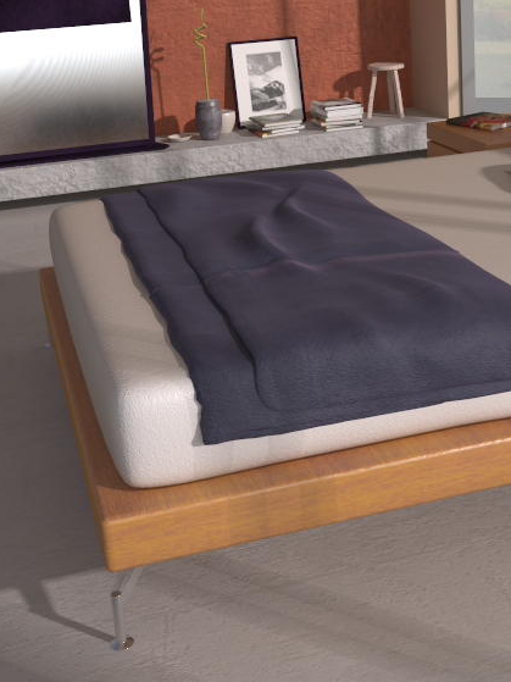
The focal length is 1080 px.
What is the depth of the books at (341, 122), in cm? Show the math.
Endpoints: (318, 123), (362, 120)
True span ~ 27.7 cm
Span in pixels = sqrt((362 - 318)**2 + (123 - 120)**2) = 44 px
Depth = focal length * true span / span in pixels = 1080 * 27.7 / 44 = 679.9 cm
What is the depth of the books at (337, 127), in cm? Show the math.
Endpoints: (312, 124), (363, 123)
True span ~ 32.0 cm
Span in pixels = sqrt((363 - 312)**2 + (124 - 123)**2) = 51 px
Depth = focal length * true span / span in pixels = 1080 * 32.0 / 51 = 677.6 cm
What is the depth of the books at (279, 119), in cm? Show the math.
Endpoints: (251, 123), (299, 116)
True span ~ 30.3 cm
Span in pixels = sqrt((299 - 251)**2 + (123 - 116)**2) = 49 px
Depth = focal length * true span / span in pixels = 1080 * 30.3 / 49 = 667.8 cm
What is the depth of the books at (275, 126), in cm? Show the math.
Endpoints: (248, 127), (303, 125)
True span ~ 34.5 cm
Span in pixels = sqrt((303 - 248)**2 + (127 - 125)**2) = 55 px
Depth = focal length * true span / span in pixels = 1080 * 34.5 / 55 = 677.5 cm
